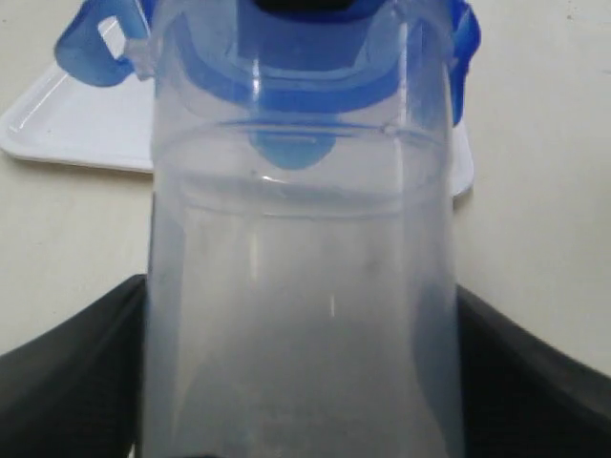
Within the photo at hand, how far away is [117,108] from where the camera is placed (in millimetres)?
292

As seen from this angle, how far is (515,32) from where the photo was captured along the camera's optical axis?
0.383 metres

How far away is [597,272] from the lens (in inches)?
8.40

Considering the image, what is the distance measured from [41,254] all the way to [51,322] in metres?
0.038

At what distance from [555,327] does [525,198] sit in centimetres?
7.7

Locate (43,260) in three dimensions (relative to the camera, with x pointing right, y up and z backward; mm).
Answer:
(-115, -24, -209)

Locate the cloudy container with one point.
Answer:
(301, 316)

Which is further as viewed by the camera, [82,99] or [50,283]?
[82,99]

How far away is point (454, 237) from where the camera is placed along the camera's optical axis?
0.226 meters

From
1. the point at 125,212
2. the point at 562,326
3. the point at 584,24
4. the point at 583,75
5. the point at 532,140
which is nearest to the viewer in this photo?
the point at 562,326

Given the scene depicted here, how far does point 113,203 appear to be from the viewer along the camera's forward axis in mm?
236

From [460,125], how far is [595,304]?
0.414 feet

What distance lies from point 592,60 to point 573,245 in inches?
8.00

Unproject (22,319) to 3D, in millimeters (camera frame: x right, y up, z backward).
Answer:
(-111, -44, -188)

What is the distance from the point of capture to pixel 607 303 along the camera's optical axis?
20.1 cm

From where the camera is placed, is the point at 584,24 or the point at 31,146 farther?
the point at 584,24

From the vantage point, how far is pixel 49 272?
205 millimetres

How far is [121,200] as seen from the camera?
0.782ft
